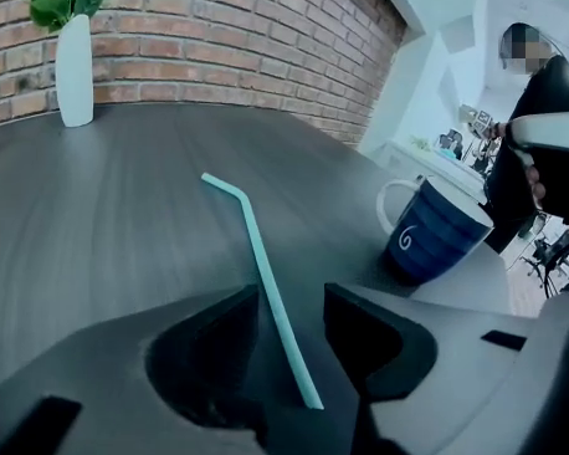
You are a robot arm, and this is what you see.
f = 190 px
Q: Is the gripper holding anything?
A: No, its jaws are open on either side of a straw but don't appear to grip it.
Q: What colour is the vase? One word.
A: White
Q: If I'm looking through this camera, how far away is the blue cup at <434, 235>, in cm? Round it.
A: 13cm.
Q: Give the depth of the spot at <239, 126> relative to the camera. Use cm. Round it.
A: 39cm.
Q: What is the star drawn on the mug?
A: The mark on the mug is a spiral, not a star.
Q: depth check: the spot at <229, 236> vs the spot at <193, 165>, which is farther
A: The spot at <193, 165>.
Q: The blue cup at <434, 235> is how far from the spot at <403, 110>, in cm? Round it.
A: 114cm.
